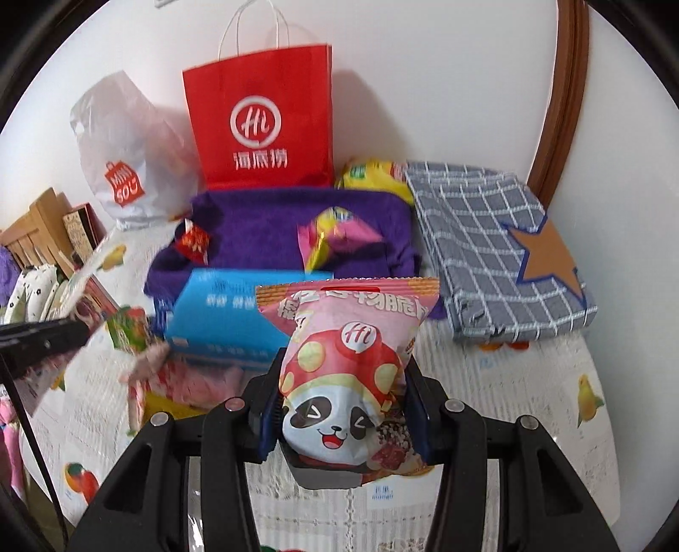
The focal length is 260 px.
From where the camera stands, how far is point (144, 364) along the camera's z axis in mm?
190

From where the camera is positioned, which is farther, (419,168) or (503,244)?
(419,168)

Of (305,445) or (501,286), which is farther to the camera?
(501,286)

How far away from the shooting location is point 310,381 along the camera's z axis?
7.8 centimetres

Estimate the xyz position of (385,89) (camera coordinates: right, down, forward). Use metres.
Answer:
(0.074, -0.365, 0.372)

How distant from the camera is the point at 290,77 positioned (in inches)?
10.44

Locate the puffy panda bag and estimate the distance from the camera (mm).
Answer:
(348,374), 76 mm

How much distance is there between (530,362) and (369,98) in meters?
0.493

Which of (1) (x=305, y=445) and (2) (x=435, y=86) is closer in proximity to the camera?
(1) (x=305, y=445)

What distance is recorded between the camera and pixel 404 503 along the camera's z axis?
156 mm

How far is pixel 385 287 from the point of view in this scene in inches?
4.15

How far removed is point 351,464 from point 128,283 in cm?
41.9

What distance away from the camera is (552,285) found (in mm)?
284

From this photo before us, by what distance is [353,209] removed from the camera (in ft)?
1.333

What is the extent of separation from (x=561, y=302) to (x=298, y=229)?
0.394 metres

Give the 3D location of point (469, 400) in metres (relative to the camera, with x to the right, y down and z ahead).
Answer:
(0.123, 0.109, 0.220)

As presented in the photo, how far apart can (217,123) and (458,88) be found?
0.436 m

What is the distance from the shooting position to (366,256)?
0.330m
